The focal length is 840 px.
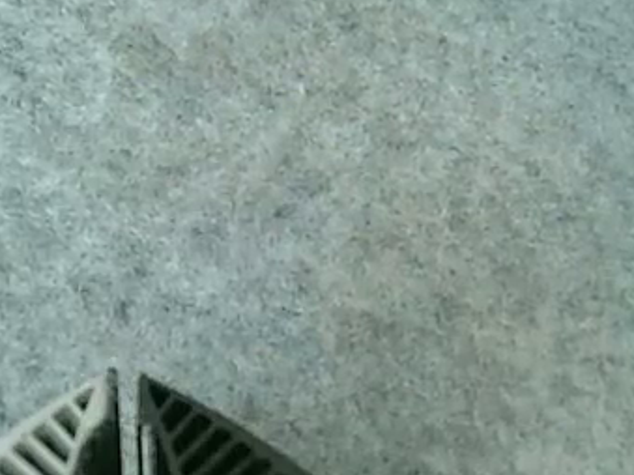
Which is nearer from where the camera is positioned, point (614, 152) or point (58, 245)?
point (58, 245)

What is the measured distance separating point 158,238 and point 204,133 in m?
0.029

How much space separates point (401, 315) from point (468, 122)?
0.181ft

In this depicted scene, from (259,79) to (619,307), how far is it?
103mm

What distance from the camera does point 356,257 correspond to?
0.195m

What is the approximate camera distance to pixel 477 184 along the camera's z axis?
212 mm

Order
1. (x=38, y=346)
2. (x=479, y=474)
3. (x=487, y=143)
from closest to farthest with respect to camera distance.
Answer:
(x=38, y=346) < (x=479, y=474) < (x=487, y=143)

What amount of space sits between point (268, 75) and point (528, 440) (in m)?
0.104

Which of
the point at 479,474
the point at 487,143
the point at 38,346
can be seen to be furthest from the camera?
the point at 487,143

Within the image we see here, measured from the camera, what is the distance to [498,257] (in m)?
0.207

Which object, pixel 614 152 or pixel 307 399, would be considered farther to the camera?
pixel 614 152

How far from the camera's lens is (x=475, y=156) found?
215mm

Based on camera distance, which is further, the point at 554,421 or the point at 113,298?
the point at 554,421

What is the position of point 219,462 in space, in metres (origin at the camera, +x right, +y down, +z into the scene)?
(-0.013, 0.030, 0.109)

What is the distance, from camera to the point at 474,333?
19.8 cm

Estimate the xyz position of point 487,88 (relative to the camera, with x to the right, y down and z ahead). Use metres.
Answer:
(0.043, -0.037, 0.224)

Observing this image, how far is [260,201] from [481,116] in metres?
0.064

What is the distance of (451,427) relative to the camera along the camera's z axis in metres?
0.188

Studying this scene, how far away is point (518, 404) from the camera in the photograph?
195 millimetres

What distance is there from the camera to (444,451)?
0.186 metres

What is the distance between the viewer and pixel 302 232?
0.193m

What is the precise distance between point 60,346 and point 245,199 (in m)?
0.054

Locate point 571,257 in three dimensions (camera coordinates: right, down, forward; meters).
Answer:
(0.061, 0.005, 0.214)
